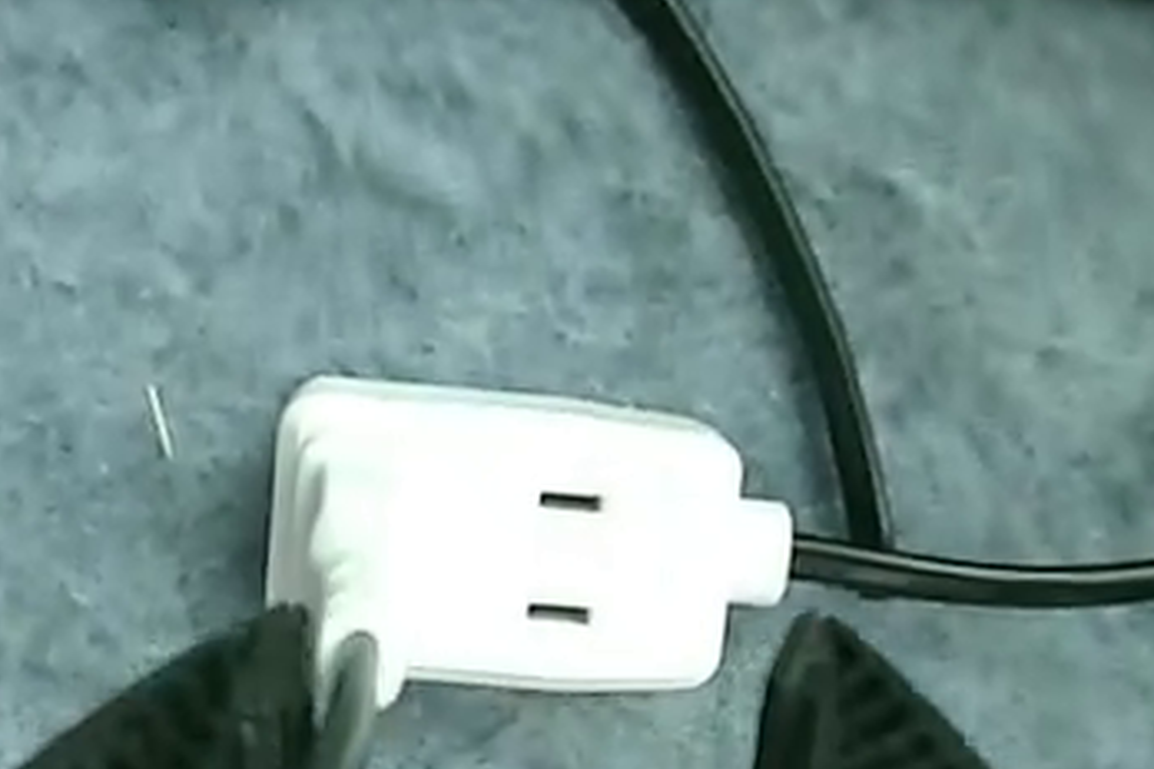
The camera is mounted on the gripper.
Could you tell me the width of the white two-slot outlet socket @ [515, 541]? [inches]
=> 1.2 inches.
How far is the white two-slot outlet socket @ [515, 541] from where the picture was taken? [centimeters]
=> 15.6 centimeters.
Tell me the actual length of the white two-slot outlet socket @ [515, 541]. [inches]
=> 2.2 inches.
